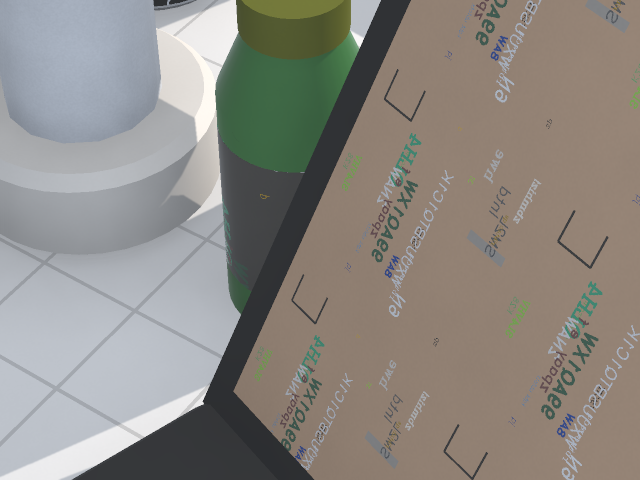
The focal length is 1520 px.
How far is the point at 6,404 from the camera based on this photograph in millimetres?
441

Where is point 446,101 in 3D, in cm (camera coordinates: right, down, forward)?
(3.0, -3.3, 35.9)

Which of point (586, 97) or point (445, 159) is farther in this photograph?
point (445, 159)

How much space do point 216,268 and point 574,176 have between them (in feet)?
0.56

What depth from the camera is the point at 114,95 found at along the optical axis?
459mm

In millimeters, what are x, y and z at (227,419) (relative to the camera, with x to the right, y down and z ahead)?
(-26, 50, 420)

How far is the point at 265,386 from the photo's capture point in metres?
0.41

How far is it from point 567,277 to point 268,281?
97mm

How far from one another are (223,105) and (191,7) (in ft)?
0.57

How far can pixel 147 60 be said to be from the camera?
463mm

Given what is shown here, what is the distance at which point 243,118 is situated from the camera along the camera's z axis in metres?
0.40

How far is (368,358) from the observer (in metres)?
0.38

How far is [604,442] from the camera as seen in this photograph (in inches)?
13.10

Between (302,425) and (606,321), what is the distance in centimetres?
10.0

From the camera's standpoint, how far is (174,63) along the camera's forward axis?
1.621ft

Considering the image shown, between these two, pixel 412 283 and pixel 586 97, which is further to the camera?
pixel 412 283

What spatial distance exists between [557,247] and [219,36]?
0.25 meters

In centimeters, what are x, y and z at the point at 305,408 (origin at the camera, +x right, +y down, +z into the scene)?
(-0.4, 4.4, 39.8)

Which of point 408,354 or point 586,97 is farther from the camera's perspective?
point 408,354

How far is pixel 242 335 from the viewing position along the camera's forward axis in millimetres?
414

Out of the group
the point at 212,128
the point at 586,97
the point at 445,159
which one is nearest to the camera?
the point at 586,97

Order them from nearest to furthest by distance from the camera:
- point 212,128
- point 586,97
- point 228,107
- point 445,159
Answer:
point 586,97 → point 445,159 → point 228,107 → point 212,128

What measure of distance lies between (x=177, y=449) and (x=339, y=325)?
0.205 ft
